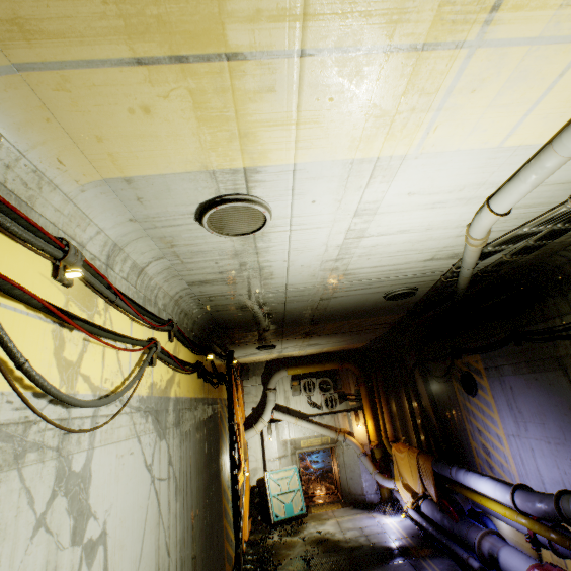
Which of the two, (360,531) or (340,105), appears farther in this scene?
(360,531)

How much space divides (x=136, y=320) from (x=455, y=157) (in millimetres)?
4180

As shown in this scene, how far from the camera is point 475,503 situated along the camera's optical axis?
1002 centimetres

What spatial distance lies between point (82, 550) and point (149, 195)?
3158 mm

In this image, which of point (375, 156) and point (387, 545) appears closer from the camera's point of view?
point (375, 156)

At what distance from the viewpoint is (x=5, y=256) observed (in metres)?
2.28

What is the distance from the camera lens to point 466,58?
7.25ft

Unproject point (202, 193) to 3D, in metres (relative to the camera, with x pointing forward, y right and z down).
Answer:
(3.32, -0.84, -0.94)

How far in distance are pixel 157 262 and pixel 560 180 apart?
17.5ft

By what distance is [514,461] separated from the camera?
9096 mm

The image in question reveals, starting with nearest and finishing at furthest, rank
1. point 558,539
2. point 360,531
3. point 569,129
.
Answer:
point 569,129 < point 558,539 < point 360,531

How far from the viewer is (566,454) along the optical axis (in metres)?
7.37

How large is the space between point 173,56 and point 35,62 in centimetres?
80

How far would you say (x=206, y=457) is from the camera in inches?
293

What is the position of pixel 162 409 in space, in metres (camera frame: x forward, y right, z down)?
(5.01, -1.86, 1.87)

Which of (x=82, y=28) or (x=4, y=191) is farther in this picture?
(x=4, y=191)

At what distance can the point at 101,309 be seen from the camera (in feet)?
11.5

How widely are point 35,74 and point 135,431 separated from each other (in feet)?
12.1

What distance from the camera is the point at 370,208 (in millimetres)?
3972

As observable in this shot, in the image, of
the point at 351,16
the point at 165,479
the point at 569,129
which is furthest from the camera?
the point at 165,479

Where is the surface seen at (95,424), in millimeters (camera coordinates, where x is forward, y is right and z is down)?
(3181, -1812, 1327)

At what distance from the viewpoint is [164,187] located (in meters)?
3.16

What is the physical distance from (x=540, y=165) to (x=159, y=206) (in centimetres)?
394
